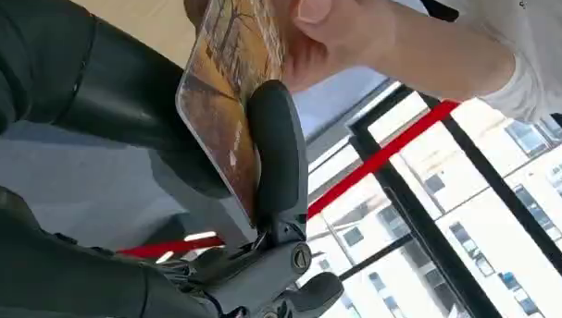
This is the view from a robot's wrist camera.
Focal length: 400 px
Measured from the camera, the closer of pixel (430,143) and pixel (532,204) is pixel (532,204).
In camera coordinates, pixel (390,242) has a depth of 330 centimetres.
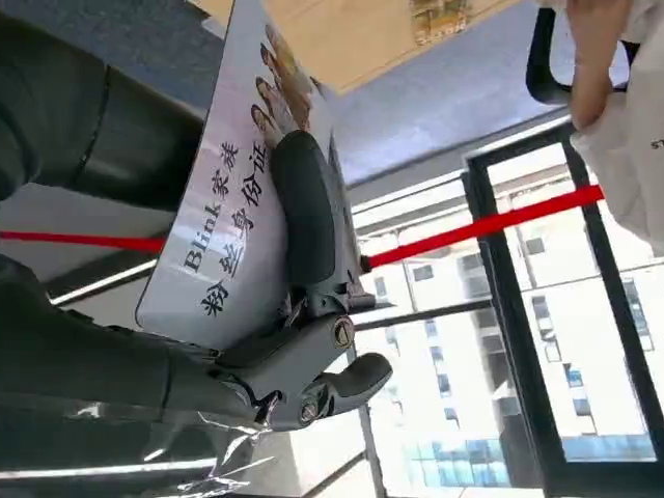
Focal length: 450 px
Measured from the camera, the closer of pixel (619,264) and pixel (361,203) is pixel (619,264).
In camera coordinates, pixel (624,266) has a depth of 271 centimetres.
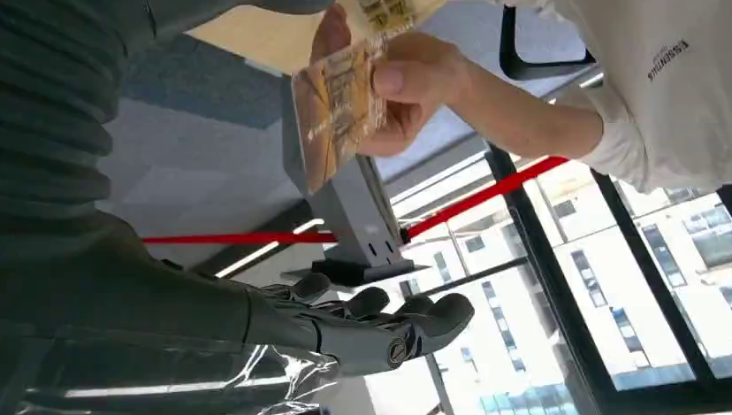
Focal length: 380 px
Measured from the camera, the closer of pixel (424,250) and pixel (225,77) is pixel (225,77).
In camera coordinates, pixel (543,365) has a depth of 288 centimetres.
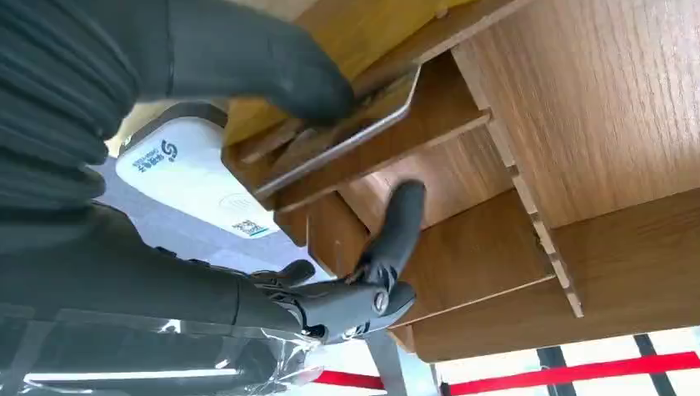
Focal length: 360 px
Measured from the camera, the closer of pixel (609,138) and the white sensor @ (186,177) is pixel (609,138).
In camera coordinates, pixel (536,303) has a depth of 19 centimetres.
